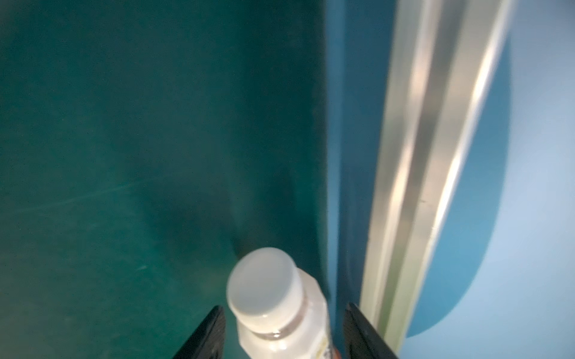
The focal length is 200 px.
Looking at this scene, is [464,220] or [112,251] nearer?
[112,251]

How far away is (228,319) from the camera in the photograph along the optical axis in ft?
0.47

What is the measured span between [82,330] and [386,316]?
15.8 centimetres

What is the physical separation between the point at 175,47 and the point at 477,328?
23.8cm

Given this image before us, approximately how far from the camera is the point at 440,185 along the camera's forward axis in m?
0.08

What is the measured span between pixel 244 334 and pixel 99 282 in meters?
0.07

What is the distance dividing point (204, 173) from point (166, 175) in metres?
0.02

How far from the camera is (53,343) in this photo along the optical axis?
7.7 centimetres

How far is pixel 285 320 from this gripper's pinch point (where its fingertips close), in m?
0.01

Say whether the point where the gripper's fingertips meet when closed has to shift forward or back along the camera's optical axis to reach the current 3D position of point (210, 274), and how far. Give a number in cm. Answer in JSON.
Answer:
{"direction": "forward", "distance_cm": 2.8}

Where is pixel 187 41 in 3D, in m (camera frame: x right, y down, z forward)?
(-0.040, -0.061, 0.084)

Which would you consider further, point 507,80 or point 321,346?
point 321,346

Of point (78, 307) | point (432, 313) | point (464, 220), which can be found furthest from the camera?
point (432, 313)

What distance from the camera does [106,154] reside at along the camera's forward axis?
75 millimetres

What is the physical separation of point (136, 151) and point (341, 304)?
0.824 feet

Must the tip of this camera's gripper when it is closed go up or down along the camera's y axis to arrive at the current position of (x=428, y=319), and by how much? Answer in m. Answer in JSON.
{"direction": "down", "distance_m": 0.042}

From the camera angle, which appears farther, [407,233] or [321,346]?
[321,346]

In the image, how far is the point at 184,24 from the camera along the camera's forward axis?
0.269 ft

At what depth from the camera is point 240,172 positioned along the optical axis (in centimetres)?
11.9

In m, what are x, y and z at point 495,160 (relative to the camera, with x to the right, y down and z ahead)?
(0.103, -0.017, 0.098)

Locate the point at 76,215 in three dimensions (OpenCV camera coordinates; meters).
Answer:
(-0.075, 0.006, 0.073)

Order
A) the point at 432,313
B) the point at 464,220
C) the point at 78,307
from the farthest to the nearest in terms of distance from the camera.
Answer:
1. the point at 432,313
2. the point at 464,220
3. the point at 78,307

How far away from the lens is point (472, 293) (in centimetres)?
13.2

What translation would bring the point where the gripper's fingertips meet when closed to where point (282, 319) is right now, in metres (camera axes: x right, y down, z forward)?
(0.000, 0.006, 0.005)

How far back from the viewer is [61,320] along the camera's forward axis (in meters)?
0.08

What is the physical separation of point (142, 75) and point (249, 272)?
9.5cm

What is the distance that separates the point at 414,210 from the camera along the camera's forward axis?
92 mm
